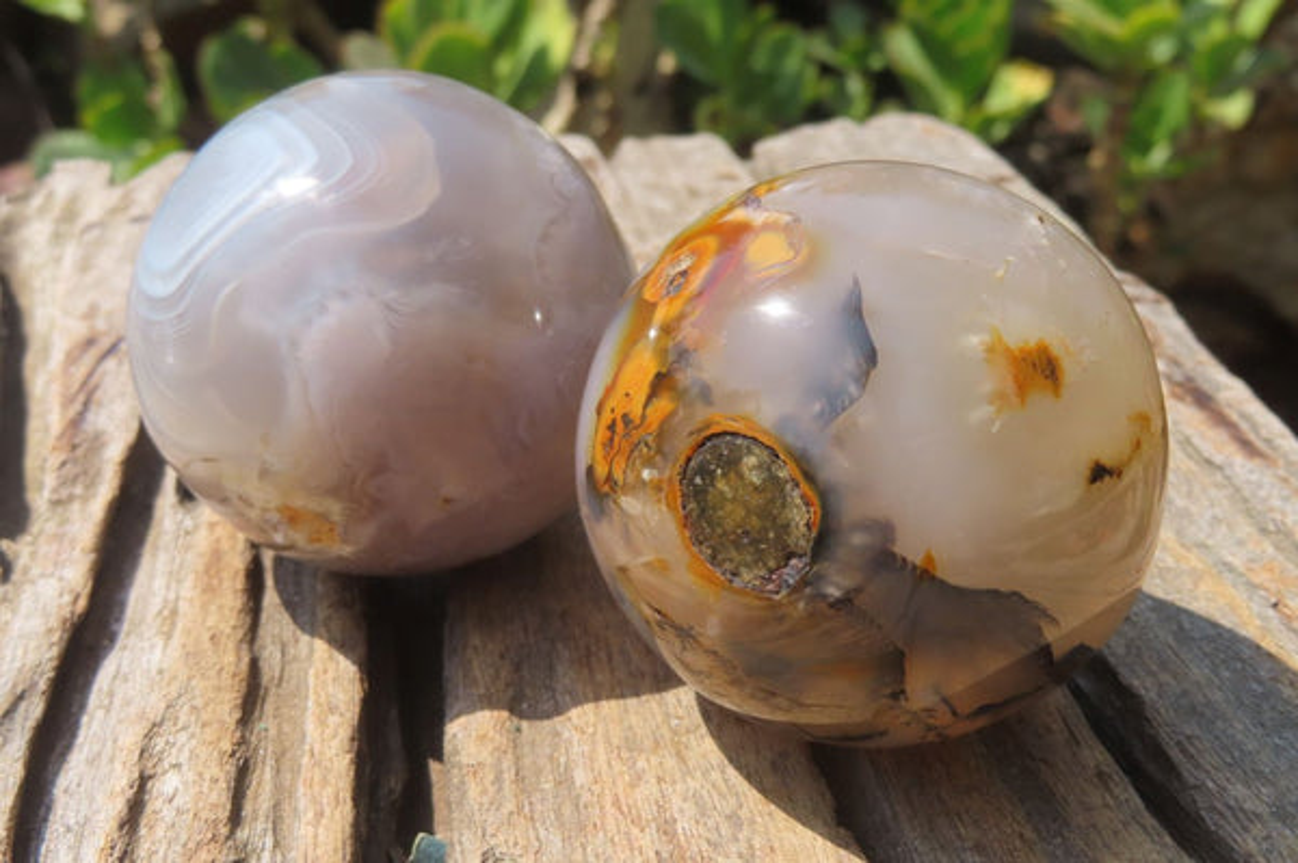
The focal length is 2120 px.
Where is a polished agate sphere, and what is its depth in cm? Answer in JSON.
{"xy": [872, 453], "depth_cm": 21.6}
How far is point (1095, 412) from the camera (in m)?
0.221
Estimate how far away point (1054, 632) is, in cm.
22.8
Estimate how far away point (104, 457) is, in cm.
30.4
